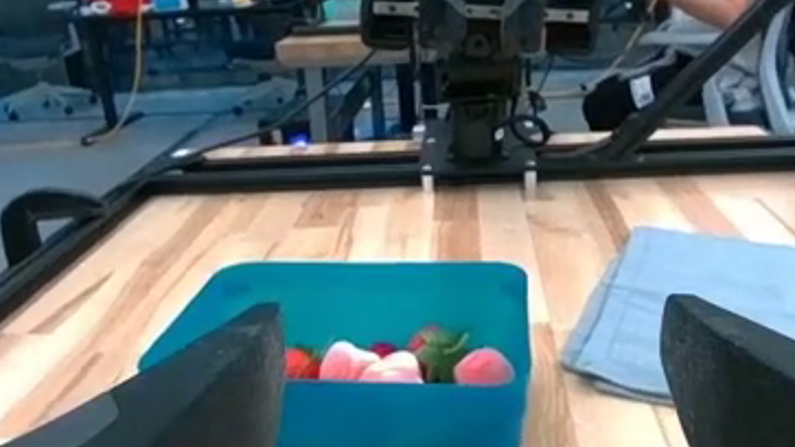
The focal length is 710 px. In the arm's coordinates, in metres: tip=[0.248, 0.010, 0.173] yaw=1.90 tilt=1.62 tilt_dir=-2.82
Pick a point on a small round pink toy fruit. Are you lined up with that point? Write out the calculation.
Small round pink toy fruit: pixel (491, 362)
Going straight down, the gripper lands: below the picture
Offset right in the picture ≈ 0.030 m
Offset up in the picture ≈ 0.241 m
Picture right, in the arm's axes = (cos(yaw), sin(yaw)) = (cos(1.90), sin(1.90)) = (-0.323, 0.946)
Picture up, in the arm's axes = (-sin(yaw), cos(yaw)) = (-0.946, -0.323)
Move = offset right × picture right + offset up × picture up = 0.030 × (-0.323, 0.946) + 0.241 × (-0.946, -0.323) = (-0.238, -0.049) m
New position = tip + move = (0.248, 0.010) + (-0.238, -0.049) = (0.010, -0.039) m
Distance to move = √((-0.238)² + (-0.049)²) = 0.243 m
Lined up (within 0.02 m)? 0.243 ≥ 0.02, so no
